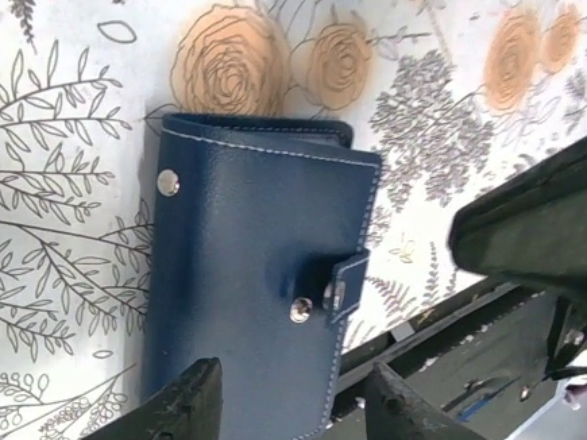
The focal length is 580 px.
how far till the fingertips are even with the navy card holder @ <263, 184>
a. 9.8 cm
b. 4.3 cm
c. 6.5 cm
b
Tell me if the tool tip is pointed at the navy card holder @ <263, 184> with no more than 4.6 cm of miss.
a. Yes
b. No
a
